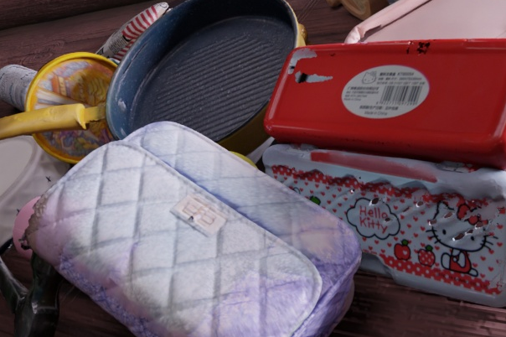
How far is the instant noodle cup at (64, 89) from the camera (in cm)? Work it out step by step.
Edge pixels: (72, 52), (72, 163)
Actual span ≈ 12.3 cm
Apparent span = 163 - 52 = 111 px
Focal length ≈ 770 px
Distance from the camera = focal length · actual span / apparent span = 770 · 12.3 / 111 = 85.3 cm
